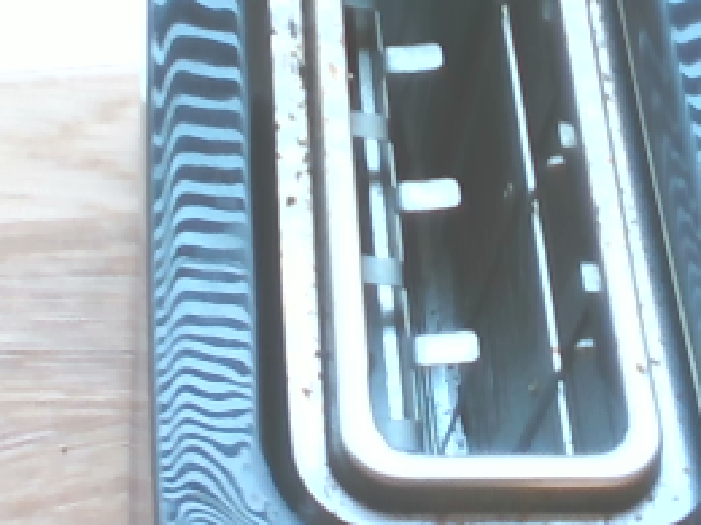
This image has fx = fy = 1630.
* **which farther the point at <22, 133> or the point at <249, 477>:** the point at <22, 133>
* **lens-to-point at <109, 106> distance:** 38 cm
* **distance from camera to the point at <128, 491>:** 33 cm
